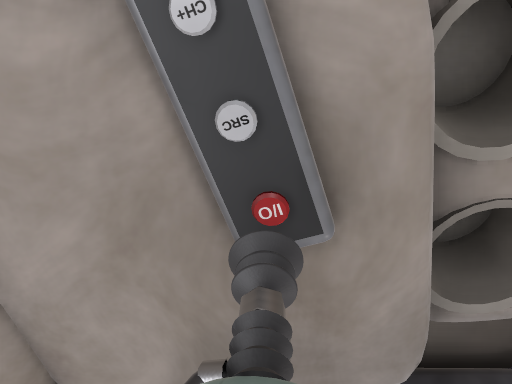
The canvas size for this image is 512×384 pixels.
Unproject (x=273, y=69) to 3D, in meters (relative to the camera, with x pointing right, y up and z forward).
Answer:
(0.006, 0.044, 0.132)

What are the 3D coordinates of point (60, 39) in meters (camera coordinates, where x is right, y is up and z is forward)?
(-0.077, 0.060, 0.146)

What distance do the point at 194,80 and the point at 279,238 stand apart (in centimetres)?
6.6

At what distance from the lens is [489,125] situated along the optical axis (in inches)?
8.75

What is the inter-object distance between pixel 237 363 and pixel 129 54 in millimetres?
121

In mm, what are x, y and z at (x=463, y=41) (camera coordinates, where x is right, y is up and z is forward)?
(134, 97, 239)

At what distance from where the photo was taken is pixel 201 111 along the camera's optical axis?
0.459 feet

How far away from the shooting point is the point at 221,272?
0.198 meters

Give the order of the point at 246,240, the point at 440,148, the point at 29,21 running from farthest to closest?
the point at 440,148 > the point at 29,21 > the point at 246,240

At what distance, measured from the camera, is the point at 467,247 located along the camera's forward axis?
302mm

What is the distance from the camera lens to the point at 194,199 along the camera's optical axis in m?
0.176

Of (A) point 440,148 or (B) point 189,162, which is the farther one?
(A) point 440,148

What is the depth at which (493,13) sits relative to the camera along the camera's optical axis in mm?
230

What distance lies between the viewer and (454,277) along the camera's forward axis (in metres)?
0.281

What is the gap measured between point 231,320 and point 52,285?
0.104 m

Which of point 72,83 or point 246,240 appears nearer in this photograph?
point 246,240

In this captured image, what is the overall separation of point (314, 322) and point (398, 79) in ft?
0.456

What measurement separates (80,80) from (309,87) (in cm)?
9.4

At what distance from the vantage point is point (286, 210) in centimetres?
15.3

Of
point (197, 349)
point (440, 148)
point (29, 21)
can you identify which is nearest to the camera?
point (29, 21)

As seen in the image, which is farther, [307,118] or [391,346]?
[391,346]

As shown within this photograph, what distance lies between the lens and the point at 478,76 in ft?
0.816

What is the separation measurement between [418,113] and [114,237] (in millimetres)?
156
